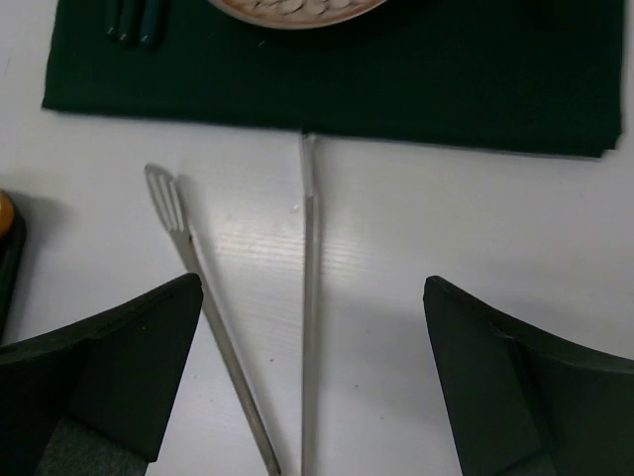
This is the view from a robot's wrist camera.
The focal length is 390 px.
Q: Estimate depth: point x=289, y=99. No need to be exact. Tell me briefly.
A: Roughly 12 inches.
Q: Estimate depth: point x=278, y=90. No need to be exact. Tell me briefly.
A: Roughly 12 inches.
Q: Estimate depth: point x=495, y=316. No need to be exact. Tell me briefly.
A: Roughly 4 inches.
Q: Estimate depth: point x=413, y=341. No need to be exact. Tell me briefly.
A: Roughly 11 inches.
